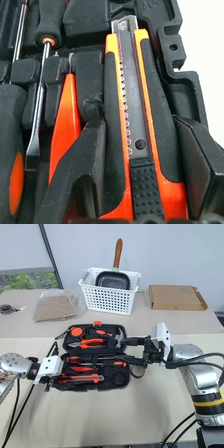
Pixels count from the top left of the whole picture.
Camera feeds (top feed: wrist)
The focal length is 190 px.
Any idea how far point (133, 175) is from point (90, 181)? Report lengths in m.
I get 0.029 m.
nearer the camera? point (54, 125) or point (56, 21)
Point (54, 125).
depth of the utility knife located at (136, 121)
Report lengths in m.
Around 0.103 m.
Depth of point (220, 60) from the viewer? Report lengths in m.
0.128 m or so.
